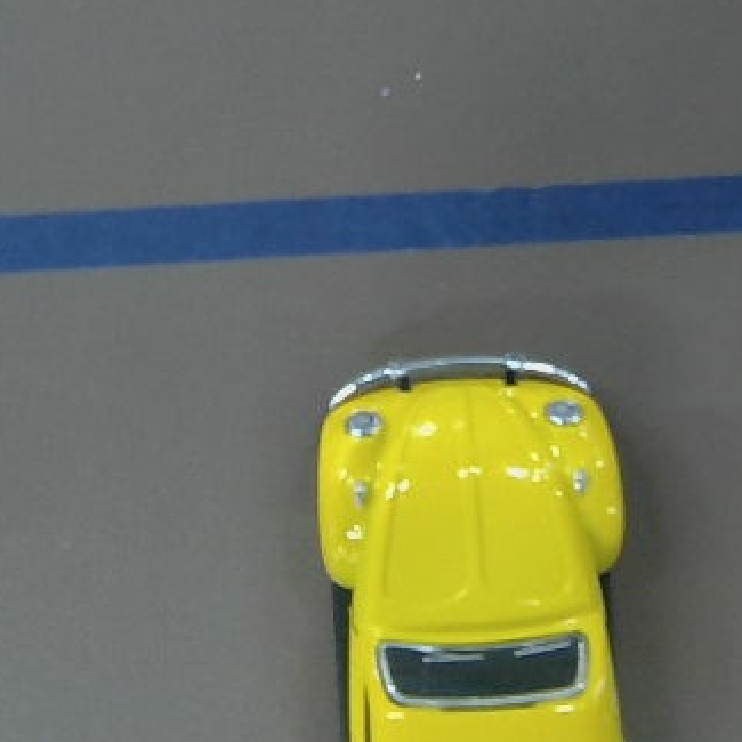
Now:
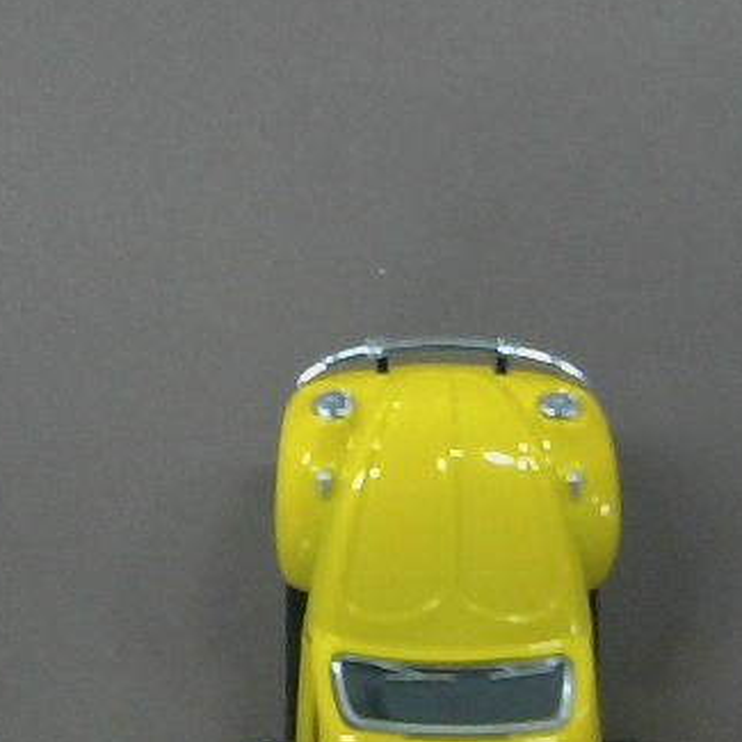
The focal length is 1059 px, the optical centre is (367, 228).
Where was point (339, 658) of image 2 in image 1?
moved
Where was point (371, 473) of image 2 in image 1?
moved
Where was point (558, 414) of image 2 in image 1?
moved
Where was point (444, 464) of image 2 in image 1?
moved
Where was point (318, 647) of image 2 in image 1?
moved
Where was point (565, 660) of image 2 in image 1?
moved
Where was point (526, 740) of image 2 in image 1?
moved
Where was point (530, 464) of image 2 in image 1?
moved
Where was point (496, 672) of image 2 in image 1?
moved
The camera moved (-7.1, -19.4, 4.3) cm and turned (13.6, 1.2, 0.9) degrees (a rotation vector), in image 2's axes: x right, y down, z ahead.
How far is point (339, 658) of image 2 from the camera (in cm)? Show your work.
Match in image 1: it moved, so can't triangulate
Estimated depth ≈ 12.5 cm
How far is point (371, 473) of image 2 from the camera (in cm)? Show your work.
Match in image 1: it moved, so can't triangulate
Estimated depth ≈ 13.1 cm
